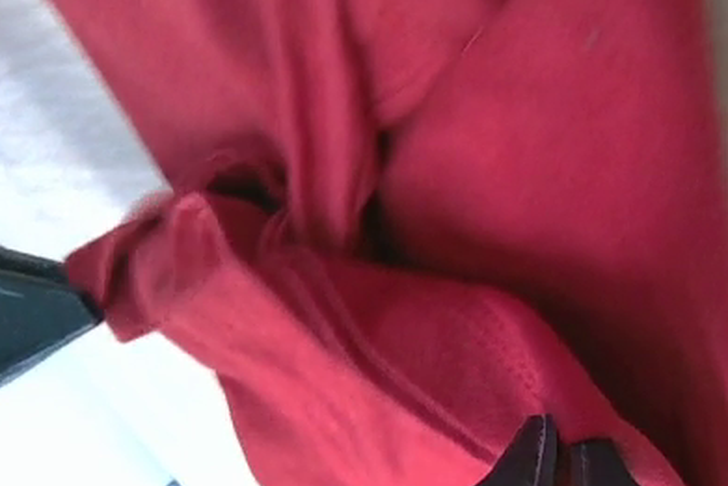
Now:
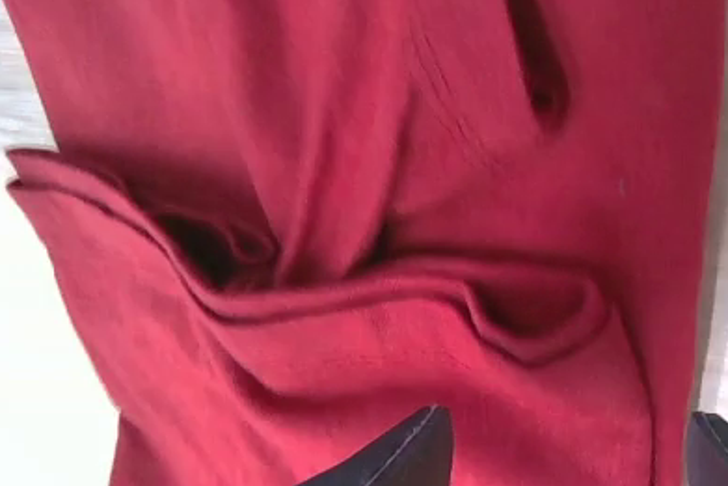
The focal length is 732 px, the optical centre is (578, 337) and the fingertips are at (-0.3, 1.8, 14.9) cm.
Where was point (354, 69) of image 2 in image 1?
out of view
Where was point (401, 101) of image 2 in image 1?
out of view
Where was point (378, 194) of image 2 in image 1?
[346, 102]
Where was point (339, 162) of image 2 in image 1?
[310, 75]
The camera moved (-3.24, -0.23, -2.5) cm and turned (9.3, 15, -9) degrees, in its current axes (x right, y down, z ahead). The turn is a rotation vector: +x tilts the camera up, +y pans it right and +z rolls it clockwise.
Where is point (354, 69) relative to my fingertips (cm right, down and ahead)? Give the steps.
Same point in image 1: out of view, so can't triangulate
Depth ≈ 15.7 cm
Right of the camera = (x − centre x) × depth / focal length = (354 − 578) × 15.7 / 732 = -4.8 cm
Down from the camera = (y − centre y) × depth / focal length = (69 − 337) × 15.7 / 732 = -5.7 cm
From the fingertips = (right, down, depth) − fingertips = (-4.8, -5.7, 15.7) − (-0.3, 1.8, 14.9) = (-4.5, -7.5, 0.8) cm
If I closed now, would that point be between the fingertips? no
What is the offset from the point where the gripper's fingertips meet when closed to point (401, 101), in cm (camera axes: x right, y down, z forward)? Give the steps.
Same point in image 1: out of view, so can't triangulate
Depth ≈ 15.1 cm
Right of the camera = (x − centre x) × depth / focal length = (401 − 578) × 15.1 / 732 = -3.7 cm
Down from the camera = (y − centre y) × depth / focal length = (101 − 337) × 15.1 / 732 = -4.9 cm
From the fingertips = (right, down, depth) − fingertips = (-3.7, -4.9, 15.1) − (-0.3, 1.8, 14.9) = (-3.4, -6.7, 0.2) cm
If I closed now, would that point be between the fingertips? no
